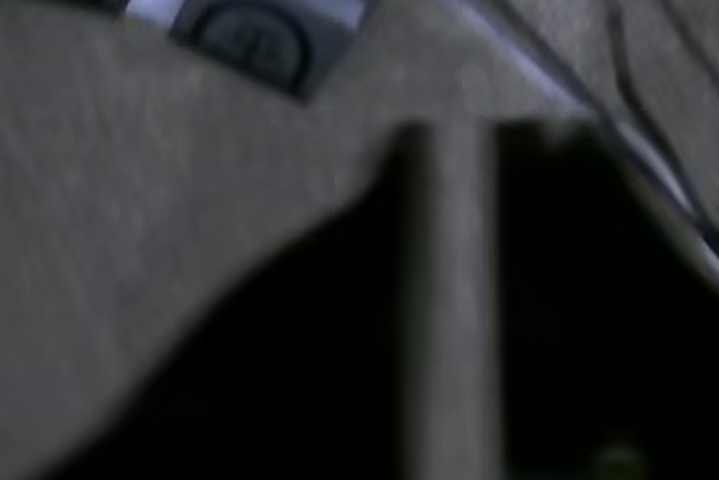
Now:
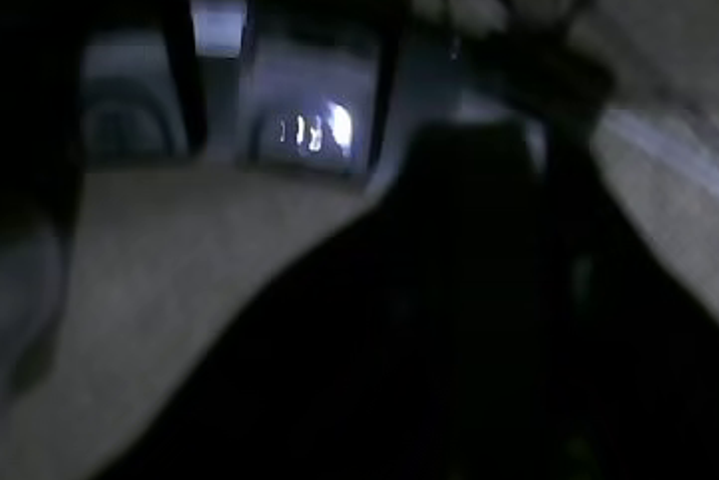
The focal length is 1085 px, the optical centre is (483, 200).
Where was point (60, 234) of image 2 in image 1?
out of view
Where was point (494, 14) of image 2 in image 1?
out of view
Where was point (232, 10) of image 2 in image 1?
out of view
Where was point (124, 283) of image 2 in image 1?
out of view
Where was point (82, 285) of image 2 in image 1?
out of view
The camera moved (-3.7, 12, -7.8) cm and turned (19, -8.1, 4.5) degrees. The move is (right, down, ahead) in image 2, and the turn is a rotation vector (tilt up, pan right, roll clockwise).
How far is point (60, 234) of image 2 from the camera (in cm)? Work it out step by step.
Same point in image 1: out of view, so can't triangulate
Estimated depth: about 70.5 cm
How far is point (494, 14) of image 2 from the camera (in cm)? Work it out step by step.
Same point in image 1: out of view, so can't triangulate
Estimated depth: about 66.2 cm
